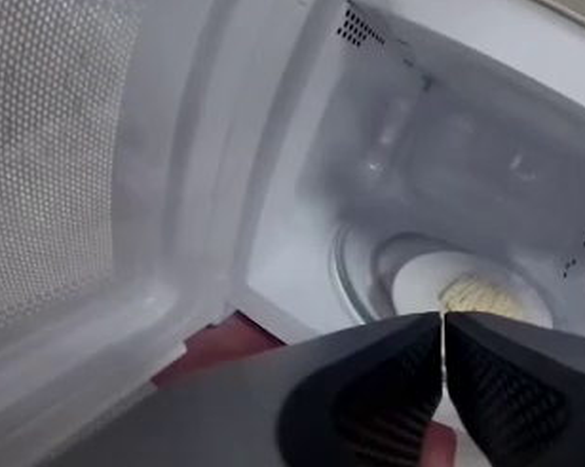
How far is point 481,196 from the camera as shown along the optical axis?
0.313 meters

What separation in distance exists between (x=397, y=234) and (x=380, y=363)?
238 mm

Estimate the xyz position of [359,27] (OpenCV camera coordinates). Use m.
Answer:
(0.026, -0.107, 0.125)

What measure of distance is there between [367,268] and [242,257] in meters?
0.101

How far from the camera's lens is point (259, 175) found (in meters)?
0.157

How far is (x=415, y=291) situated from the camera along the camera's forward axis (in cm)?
21.8

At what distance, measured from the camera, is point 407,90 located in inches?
10.77

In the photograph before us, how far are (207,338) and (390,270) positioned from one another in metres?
0.148

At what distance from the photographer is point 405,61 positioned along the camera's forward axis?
0.649 ft

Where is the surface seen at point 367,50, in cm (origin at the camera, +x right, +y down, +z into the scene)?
(3.6, -10.9, 14.6)

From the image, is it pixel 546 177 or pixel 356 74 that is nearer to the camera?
pixel 356 74

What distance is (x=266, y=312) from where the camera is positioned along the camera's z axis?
198mm

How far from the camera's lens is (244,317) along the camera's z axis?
23.1 cm

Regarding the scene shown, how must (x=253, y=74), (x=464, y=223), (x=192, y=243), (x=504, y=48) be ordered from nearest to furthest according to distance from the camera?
(x=504, y=48), (x=253, y=74), (x=192, y=243), (x=464, y=223)

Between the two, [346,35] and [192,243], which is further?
[192,243]

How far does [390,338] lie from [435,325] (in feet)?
0.072

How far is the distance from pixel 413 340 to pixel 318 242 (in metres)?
0.165

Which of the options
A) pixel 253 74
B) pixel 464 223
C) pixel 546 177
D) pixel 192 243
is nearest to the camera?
pixel 253 74

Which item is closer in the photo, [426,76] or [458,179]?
[426,76]

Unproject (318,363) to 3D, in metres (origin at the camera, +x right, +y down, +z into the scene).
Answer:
(0.005, 0.035, 0.079)

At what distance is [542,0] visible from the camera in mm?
55

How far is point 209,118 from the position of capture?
11.7 cm

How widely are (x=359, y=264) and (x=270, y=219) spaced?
89 mm
